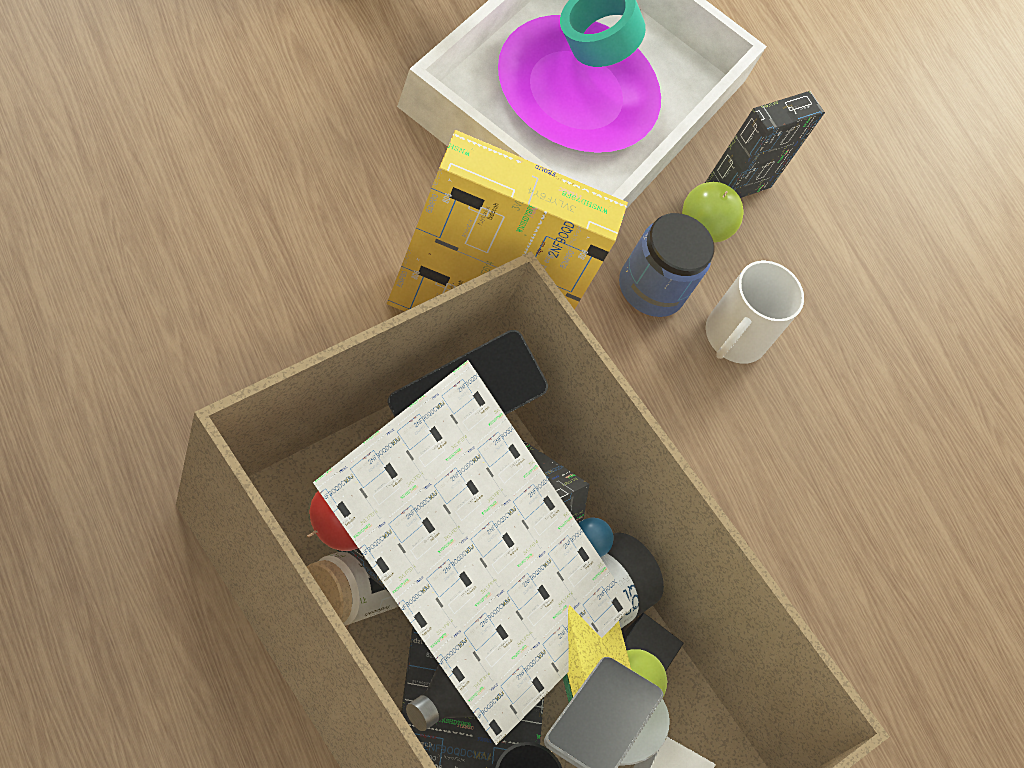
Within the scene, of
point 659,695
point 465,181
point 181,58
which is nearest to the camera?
point 659,695

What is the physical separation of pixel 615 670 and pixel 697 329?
558mm

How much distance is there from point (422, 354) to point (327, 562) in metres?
0.258

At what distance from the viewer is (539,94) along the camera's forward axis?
1.997 metres

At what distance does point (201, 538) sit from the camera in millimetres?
1588

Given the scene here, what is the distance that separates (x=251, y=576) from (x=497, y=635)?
0.822 feet

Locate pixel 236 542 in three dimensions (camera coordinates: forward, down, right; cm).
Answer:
(149.5, 15.3, -26.6)

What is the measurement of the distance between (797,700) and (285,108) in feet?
3.040

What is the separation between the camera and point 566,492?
1.583 m

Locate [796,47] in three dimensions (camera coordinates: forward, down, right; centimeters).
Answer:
(217.2, -47.3, 40.0)

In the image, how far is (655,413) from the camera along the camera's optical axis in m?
1.826

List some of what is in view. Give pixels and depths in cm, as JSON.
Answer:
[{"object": "mug", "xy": [745, 325], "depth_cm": 180.6}, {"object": "box", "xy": [504, 224], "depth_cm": 160.9}]

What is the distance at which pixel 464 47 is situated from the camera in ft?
6.419

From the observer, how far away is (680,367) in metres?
1.866

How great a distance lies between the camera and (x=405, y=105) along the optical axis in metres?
1.923

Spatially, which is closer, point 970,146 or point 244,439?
point 244,439

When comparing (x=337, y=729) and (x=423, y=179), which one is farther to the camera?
(x=423, y=179)

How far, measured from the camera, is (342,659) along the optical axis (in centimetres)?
138.5
